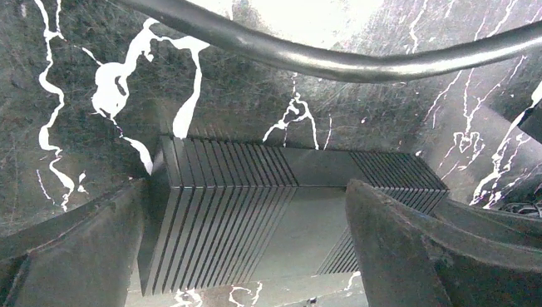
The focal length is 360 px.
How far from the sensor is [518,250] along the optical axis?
0.272 ft

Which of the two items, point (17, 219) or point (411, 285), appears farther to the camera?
point (17, 219)

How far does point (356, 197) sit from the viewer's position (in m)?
0.138

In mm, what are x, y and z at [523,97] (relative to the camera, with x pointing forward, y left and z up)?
(201, -137, 31)

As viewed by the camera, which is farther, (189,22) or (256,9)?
(256,9)

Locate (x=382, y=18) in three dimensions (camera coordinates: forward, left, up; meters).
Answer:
(0.136, -0.042, 0.051)

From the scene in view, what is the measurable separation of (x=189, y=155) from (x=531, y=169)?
0.249 metres

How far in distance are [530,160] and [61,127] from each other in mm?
282

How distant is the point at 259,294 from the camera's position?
0.243 meters

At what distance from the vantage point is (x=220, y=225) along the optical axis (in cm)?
14.1

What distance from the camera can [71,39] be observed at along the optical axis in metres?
0.102

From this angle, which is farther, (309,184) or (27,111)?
(309,184)

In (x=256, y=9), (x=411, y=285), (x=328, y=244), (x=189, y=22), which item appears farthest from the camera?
(x=328, y=244)

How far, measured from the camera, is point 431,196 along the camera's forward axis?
0.184 m

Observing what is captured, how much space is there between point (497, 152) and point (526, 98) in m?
0.040

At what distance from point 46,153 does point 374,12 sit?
0.425 ft

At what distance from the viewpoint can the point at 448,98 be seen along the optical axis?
180 millimetres

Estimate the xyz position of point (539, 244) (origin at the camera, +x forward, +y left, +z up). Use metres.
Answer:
(0.205, -0.147, -0.050)

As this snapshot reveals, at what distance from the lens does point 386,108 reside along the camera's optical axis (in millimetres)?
169

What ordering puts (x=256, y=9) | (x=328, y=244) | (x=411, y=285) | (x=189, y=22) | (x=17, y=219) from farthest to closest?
(x=328, y=244) → (x=17, y=219) → (x=256, y=9) → (x=411, y=285) → (x=189, y=22)

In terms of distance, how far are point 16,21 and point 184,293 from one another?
0.552 feet

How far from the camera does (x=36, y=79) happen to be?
0.106m
